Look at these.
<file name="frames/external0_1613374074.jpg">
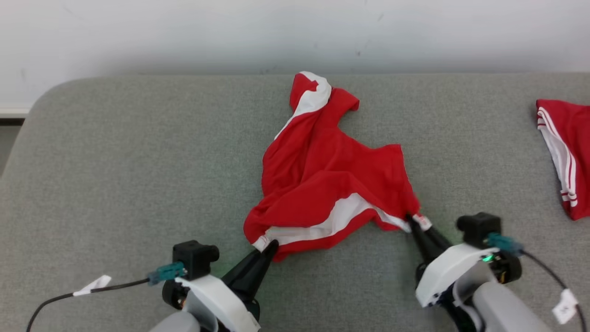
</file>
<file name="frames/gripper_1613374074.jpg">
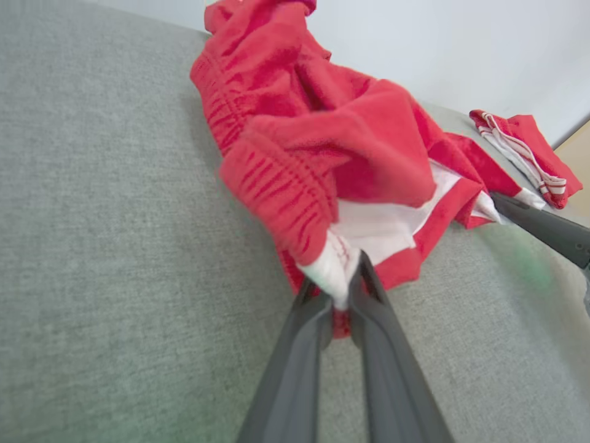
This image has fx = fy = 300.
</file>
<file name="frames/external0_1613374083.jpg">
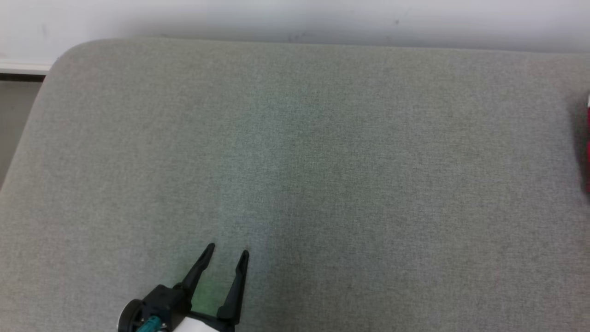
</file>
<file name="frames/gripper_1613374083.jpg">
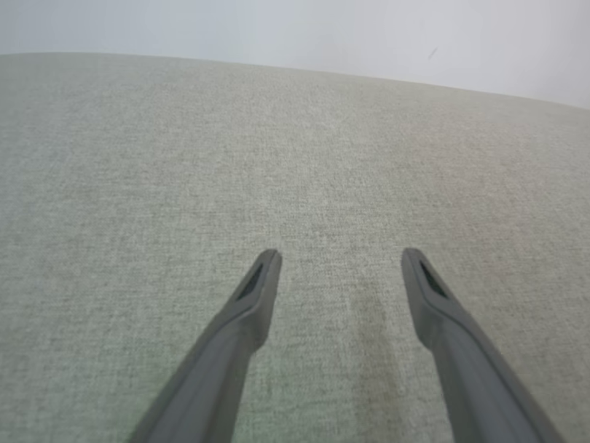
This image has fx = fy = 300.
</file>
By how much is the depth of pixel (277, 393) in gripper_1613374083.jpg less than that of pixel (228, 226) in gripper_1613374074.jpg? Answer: 4.1 cm
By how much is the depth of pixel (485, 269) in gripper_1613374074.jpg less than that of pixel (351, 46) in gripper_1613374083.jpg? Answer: 29.1 cm
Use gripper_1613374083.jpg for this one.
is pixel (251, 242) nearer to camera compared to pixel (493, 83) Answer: yes
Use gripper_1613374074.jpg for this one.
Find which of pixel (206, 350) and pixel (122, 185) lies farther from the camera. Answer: pixel (122, 185)
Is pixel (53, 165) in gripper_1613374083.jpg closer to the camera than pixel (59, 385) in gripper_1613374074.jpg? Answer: no
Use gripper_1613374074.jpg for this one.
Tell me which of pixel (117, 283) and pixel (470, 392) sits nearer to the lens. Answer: pixel (117, 283)
